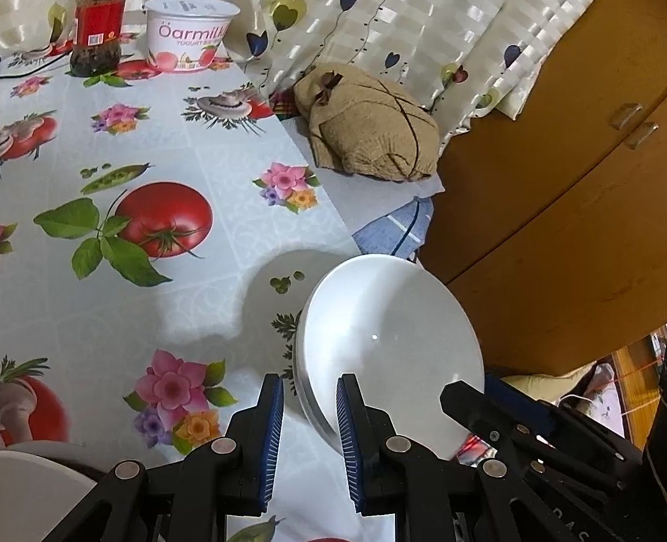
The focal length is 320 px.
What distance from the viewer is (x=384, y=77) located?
2.191 feet

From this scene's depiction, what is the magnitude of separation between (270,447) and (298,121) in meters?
0.588

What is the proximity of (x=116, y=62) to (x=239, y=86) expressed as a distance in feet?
0.528

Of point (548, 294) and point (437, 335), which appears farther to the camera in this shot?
point (548, 294)

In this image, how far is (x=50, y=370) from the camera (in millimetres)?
112

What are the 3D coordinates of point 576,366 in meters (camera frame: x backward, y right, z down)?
(-0.654, 0.671, 0.233)

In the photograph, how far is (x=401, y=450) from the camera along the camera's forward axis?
70 millimetres

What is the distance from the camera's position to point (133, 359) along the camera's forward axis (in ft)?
0.456

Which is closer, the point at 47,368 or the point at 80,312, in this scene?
the point at 47,368

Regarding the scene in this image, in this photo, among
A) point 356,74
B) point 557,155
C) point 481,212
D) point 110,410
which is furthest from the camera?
point 481,212

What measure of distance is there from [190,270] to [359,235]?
0.439 m

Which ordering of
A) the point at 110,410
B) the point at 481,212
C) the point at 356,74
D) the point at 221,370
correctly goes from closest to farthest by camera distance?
the point at 110,410 < the point at 221,370 < the point at 356,74 < the point at 481,212

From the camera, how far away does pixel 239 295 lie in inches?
7.37

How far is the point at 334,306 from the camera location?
0.165 meters

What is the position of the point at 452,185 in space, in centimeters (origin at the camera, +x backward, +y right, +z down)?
(-84.4, 34.0, -24.7)

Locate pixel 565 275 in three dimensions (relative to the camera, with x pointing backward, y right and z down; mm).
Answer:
(-649, 585, -6)

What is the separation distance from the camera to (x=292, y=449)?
0.153 m

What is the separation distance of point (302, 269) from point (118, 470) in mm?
175

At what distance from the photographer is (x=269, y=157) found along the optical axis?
264mm

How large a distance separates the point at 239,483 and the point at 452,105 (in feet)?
2.675

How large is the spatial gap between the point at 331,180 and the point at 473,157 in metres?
0.478

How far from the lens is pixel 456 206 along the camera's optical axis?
85.3 cm

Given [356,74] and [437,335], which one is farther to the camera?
[356,74]
